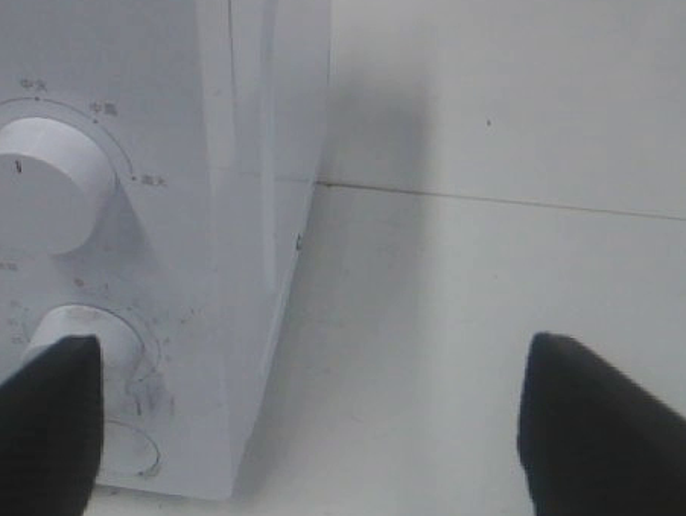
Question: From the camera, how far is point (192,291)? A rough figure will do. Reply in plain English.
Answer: Roughly 249 mm.

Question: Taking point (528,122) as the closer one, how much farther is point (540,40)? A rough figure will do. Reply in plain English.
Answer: Approximately 110 mm.

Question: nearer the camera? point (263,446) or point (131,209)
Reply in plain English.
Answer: The closer one is point (131,209).

